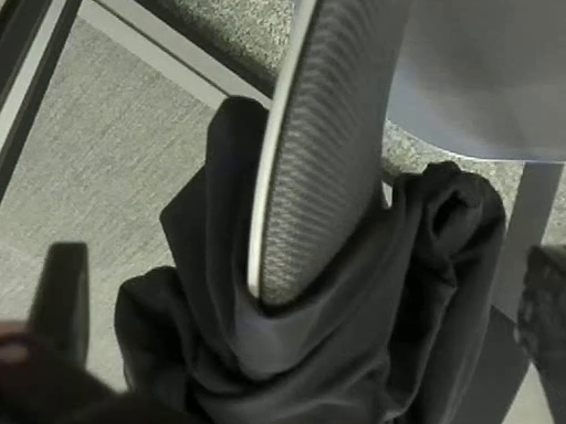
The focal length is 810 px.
Now determine: the spot at x=537, y=127 or the spot at x=87, y=3, which is farther from the camera?
Answer:
spot at x=87, y=3
Which is closer: the spot at x=146, y=230, the spot at x=215, y=75?
Answer:
spot at x=215, y=75
The spot at x=397, y=151: less than 3 metres from camera?
Answer:
yes
Is it more than 3 metres from the camera to the spot at x=75, y=75?
Answer:
no
